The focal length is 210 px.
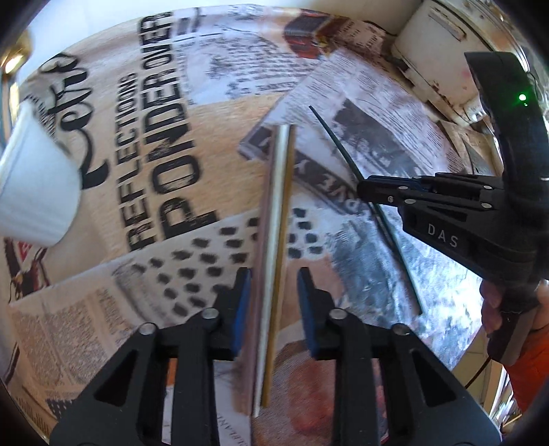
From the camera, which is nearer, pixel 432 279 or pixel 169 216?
pixel 169 216

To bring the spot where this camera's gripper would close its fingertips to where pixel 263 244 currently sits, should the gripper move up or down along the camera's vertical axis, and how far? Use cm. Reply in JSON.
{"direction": "up", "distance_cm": 1.9}

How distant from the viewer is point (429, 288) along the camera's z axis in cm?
17.1

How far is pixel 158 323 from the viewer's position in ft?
0.376

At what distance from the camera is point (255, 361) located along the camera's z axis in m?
0.122

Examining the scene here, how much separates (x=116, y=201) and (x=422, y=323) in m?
0.300

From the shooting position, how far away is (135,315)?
11.2 centimetres

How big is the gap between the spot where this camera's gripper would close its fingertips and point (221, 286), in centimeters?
3.6

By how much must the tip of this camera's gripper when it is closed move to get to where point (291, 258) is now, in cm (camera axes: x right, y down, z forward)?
(1.2, -0.8, 1.7)

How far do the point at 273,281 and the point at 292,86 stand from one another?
0.198m

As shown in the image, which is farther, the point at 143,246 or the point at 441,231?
the point at 143,246

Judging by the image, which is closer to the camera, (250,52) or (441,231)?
(441,231)

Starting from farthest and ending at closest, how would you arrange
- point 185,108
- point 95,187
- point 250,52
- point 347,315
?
1. point 250,52
2. point 185,108
3. point 95,187
4. point 347,315

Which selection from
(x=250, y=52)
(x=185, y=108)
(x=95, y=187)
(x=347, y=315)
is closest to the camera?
(x=347, y=315)

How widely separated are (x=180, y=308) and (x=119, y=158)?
13.1 centimetres

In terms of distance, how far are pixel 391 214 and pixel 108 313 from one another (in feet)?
0.828

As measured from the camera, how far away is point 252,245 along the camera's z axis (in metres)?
0.144

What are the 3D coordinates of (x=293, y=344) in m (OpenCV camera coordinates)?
(0.013, 0.087, 0.131)

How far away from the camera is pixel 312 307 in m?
0.083

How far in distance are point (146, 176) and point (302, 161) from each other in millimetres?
127

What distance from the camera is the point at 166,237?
132 millimetres

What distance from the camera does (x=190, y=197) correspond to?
14.3 cm

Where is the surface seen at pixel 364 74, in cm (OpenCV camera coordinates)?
(13.9, -22.7, 24.7)

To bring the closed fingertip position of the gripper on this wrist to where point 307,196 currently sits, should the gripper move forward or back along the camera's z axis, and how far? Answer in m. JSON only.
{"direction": "forward", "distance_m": 0.032}

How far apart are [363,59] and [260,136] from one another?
0.957 feet

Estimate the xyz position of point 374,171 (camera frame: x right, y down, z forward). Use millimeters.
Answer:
(97, -49, 186)

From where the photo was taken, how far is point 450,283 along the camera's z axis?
0.181 meters
